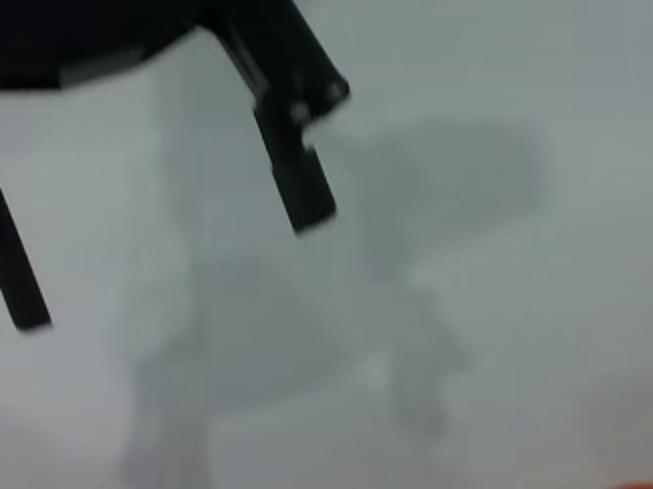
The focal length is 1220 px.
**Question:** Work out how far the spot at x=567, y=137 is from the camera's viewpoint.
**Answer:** 43.3 centimeters

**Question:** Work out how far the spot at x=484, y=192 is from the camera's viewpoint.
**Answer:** 41.9 centimeters

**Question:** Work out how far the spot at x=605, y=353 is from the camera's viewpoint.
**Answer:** 36.7 centimeters

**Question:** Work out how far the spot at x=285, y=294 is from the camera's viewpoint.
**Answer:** 39.6 centimeters

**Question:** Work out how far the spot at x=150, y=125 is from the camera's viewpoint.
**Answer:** 45.7 centimeters

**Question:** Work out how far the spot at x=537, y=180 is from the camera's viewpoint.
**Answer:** 42.0 centimeters

